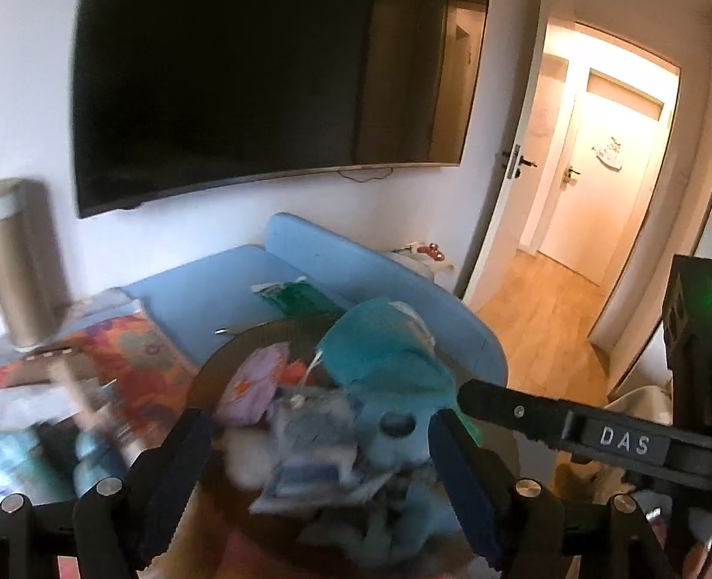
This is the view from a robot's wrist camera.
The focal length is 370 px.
[request] How far away from the viewer does point (144, 216) sit? (in centimetres) Round it.
[reply] 43 cm
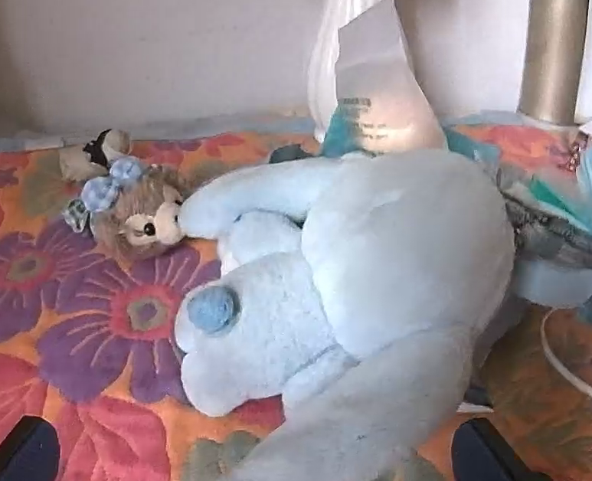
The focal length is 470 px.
[request] How far away from the viewer does point (53, 181) sit? (in centimetres) Round it.
[reply] 32 cm
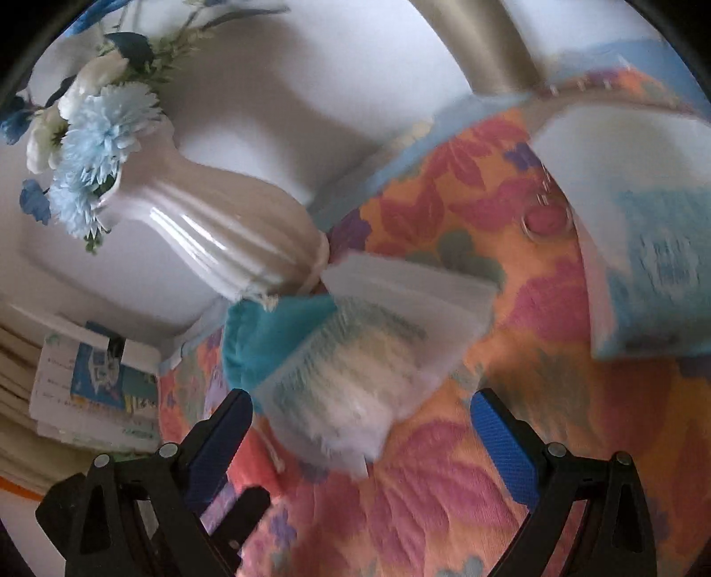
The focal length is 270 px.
[request] How far away from the viewer does point (337, 112) sit? (in centimetres) Round it.
[reply] 20 cm
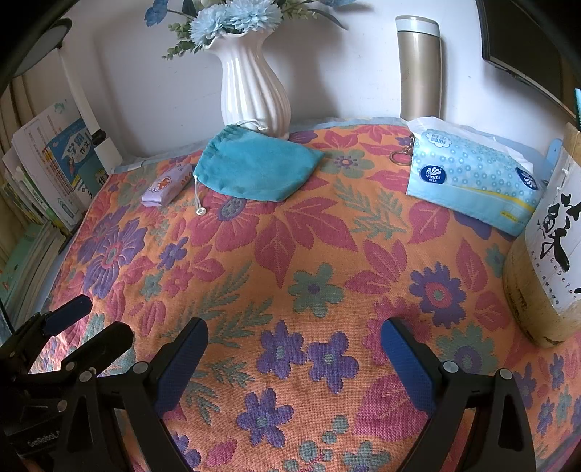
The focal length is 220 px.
[request] How far away from the viewer does point (260, 133) sit? (in centimetres) Round it.
[reply] 24 cm
